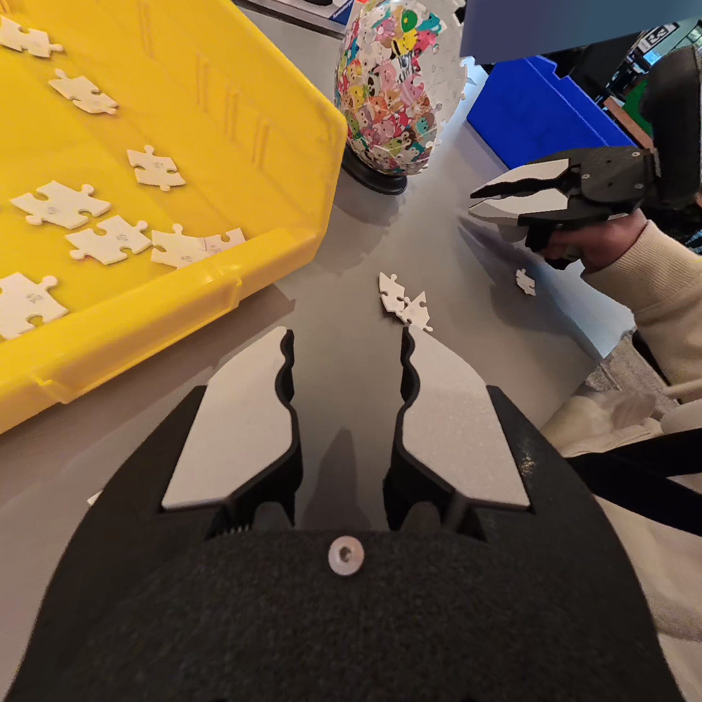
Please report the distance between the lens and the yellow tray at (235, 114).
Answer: Roughly 0.161 metres.
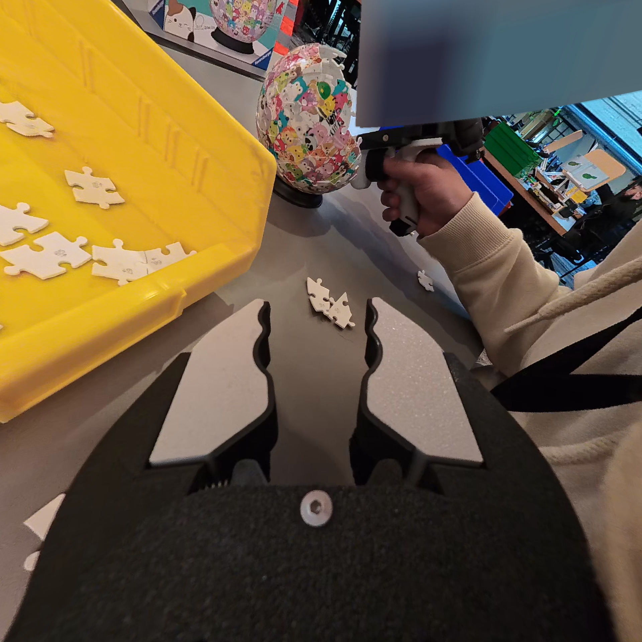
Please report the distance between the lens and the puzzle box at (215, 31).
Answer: Roughly 0.422 metres.
